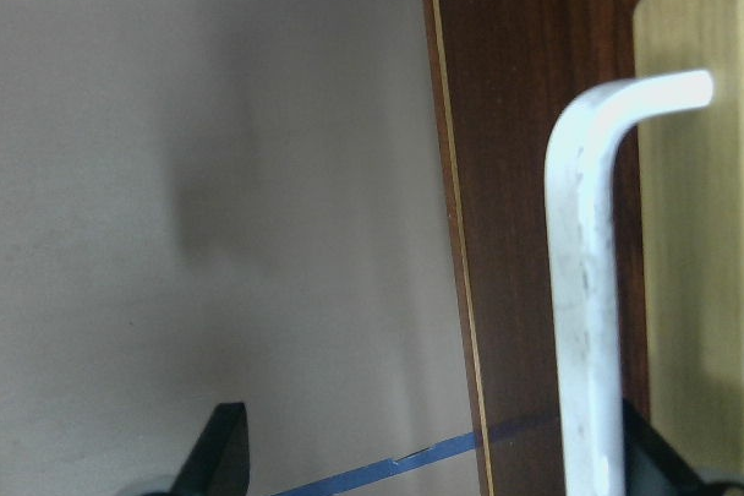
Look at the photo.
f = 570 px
Query: Which side of the fingers is the white bar handle on, and how far over? No need to be exact. Don't use digits.
Result: Right three centimetres
Query: gripper cam: up or down to line up with the white bar handle?
Result: Up
